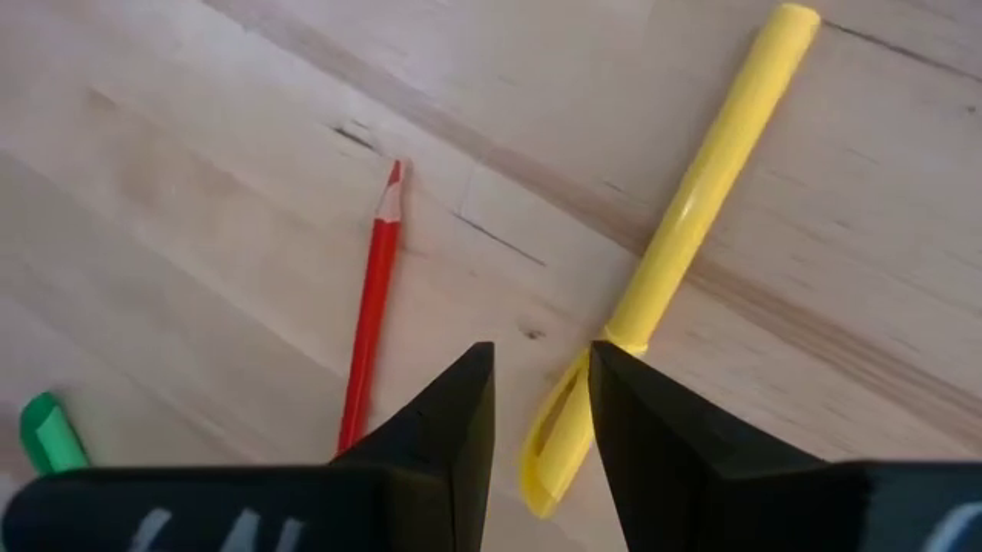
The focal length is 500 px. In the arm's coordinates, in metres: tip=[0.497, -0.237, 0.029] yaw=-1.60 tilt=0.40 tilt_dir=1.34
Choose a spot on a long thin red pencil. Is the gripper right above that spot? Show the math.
Long thin red pencil: pixel (384, 250)
Spot straight below the gripper: (576, 320)
Offset right in the picture ≈ -0.054 m
Offset up in the picture ≈ 0.015 m
Picture right, in the arm's axes = (cos(yaw), sin(yaw)) = (cos(-1.60), sin(-1.60)) = (-0.029, -1.000)
Picture up, in the arm's axes = (-sin(yaw), cos(yaw)) = (1.000, -0.029)
Move = offset right · picture right + offset up · picture up = -0.054 · (-0.029, -1.000) + 0.015 · (1.000, -0.029) = (0.017, 0.054) m
Target = tip + move = (0.497, -0.237) + (0.017, 0.054) = (0.514, -0.183) m
Length of the move = √(0.017² + 0.054²) = 0.057 m
Lined up (within 0.02 m)? 0.057 ≥ 0.02, so no
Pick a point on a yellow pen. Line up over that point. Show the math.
Yellow pen: pixel (560, 436)
Spot straight below the gripper: (576, 320)
Offset right in the picture ≈ -0.001 m
Offset up in the picture ≈ -0.033 m
Picture right, in the arm's axes = (cos(yaw), sin(yaw)) = (cos(-1.60), sin(-1.60)) = (-0.029, -1.000)
Picture up, in the arm's axes = (-sin(yaw), cos(yaw)) = (1.000, -0.029)
Move = offset right · picture right + offset up · picture up = -0.001 · (-0.029, -1.000) + (-0.033) · (1.000, -0.029) = (-0.033, 0.002) m
Target = tip + move = (0.497, -0.237) + (-0.033, 0.002) = (0.464, -0.235) m
Length of the move = √((-0.033)² + 0.002²) = 0.033 m
Lined up to begin with (within 0.02 m)? 0.033 ≥ 0.02, so no
